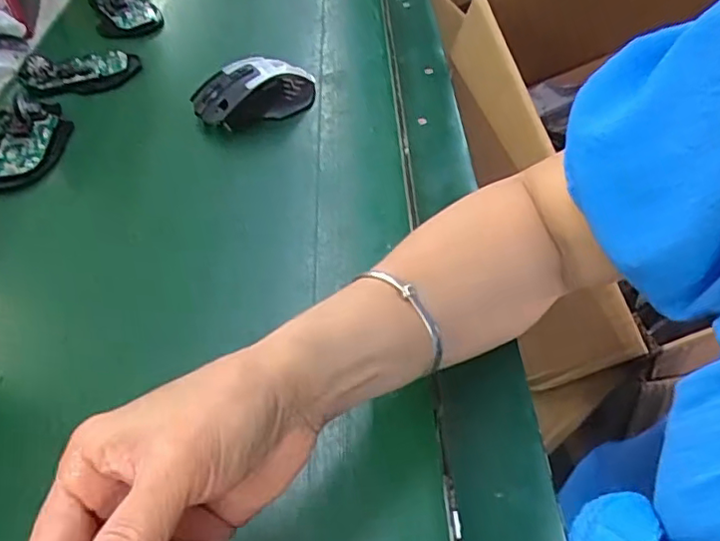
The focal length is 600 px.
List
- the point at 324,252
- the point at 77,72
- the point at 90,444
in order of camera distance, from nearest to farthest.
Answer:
the point at 90,444
the point at 324,252
the point at 77,72

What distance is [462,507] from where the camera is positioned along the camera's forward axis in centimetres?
30.0

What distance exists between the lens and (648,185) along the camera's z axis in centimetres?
25.4

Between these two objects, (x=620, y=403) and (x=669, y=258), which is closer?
(x=669, y=258)

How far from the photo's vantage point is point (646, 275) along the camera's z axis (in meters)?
0.267

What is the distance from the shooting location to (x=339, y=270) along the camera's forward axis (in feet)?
1.345

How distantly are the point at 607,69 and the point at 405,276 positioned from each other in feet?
0.458

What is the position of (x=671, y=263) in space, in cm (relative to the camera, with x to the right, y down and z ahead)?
(13.0, -0.3, 24.8)

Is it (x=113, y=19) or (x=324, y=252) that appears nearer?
(x=324, y=252)

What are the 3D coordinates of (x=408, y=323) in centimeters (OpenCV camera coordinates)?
(2.3, 2.5, 28.4)

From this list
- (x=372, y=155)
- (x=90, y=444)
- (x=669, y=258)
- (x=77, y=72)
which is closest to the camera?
(x=90, y=444)

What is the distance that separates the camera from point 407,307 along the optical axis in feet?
0.929

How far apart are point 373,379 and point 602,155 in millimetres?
144

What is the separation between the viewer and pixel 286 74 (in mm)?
533

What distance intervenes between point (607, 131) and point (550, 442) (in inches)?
15.44

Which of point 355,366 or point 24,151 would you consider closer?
point 355,366

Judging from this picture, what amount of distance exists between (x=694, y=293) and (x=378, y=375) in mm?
141

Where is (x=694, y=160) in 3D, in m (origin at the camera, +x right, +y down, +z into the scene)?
(0.133, -0.044, 0.238)

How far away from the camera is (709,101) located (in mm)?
238

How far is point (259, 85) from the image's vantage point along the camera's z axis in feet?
1.697

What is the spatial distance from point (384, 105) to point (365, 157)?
0.107 m

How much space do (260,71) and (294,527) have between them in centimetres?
38.4

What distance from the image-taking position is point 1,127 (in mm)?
536
